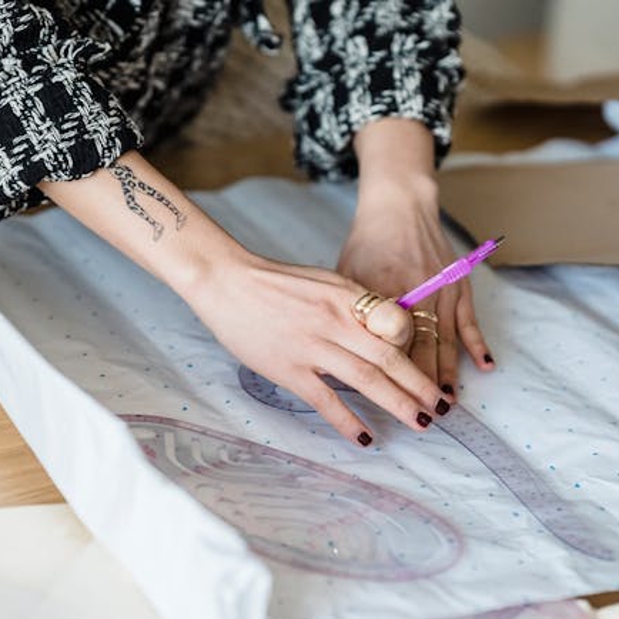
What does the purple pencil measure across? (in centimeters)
1 centimetre
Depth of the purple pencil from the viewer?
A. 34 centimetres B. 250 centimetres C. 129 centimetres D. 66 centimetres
C. 129 centimetres
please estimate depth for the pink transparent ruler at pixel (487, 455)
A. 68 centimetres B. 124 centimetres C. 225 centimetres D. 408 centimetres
B. 124 centimetres
